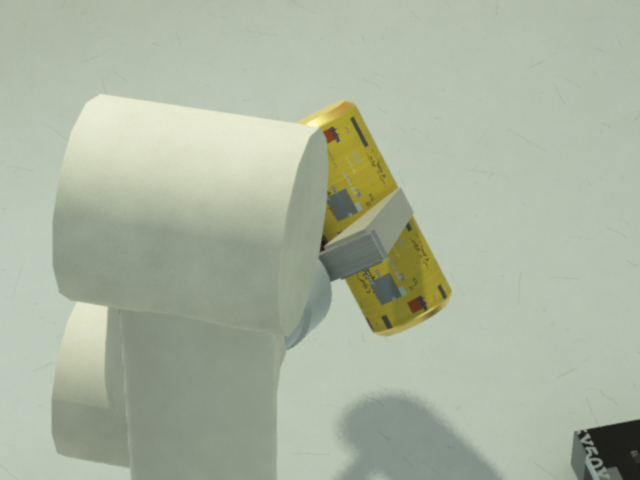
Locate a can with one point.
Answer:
(353,195)

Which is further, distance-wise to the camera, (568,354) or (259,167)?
(568,354)

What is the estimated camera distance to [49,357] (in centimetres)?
154.9

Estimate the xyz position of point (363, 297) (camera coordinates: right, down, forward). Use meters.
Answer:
(0.025, 0.034, 1.370)

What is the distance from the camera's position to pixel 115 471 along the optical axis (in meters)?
1.470

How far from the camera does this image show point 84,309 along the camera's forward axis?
1.135 metres

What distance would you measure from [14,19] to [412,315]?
1.986 feet

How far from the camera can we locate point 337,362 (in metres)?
1.546

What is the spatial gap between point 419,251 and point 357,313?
22.3 centimetres

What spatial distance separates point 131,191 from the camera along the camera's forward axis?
918mm

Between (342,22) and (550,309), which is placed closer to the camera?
(550,309)

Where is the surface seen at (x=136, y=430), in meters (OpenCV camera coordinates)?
(-0.079, 0.082, 1.012)

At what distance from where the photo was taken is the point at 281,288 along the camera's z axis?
36.23 inches

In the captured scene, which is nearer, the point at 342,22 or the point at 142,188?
the point at 142,188

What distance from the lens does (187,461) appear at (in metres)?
1.003

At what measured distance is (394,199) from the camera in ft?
4.390

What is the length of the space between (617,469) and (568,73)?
0.450m

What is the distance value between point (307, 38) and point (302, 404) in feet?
1.335
